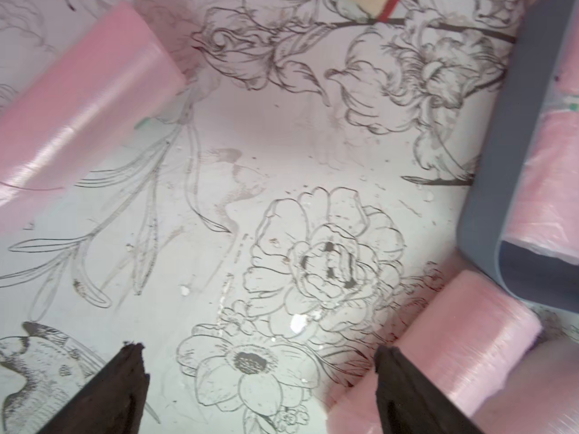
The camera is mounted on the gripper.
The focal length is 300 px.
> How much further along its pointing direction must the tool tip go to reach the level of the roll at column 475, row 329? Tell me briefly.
Approximately 5.7 cm.
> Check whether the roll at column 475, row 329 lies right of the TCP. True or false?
true
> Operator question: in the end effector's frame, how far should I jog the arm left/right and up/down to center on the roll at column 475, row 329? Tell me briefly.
Go 12.0 cm right and 5.4 cm down.
